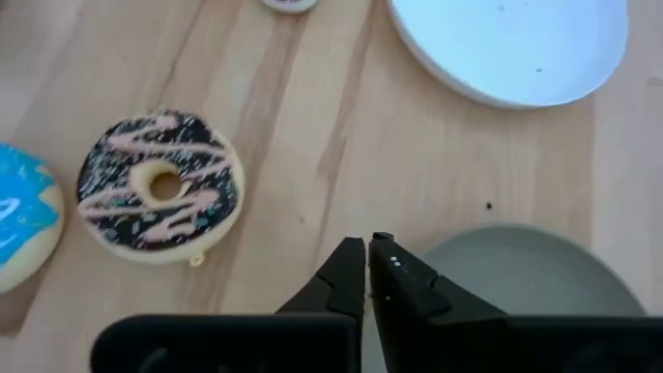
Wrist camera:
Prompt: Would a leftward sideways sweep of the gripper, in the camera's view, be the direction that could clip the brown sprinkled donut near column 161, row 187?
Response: Yes

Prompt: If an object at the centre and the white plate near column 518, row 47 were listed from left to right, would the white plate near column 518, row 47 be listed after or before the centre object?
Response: After

